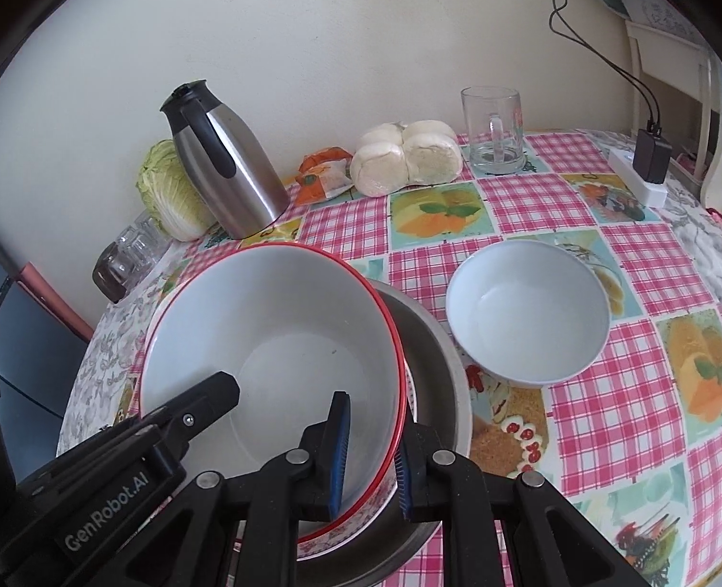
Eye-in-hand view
Q1. What's the range from the camera to the surface at 594,262?
A1. about 21.6cm

Q2. What's the range from the camera to the surface at 504,427?
A2. about 16.6cm

Q3. What's the range from the camera to the surface at 470,114?
A3. about 30.9cm

Q4. What's the range from the camera to the surface at 369,268?
A4. about 30.5cm

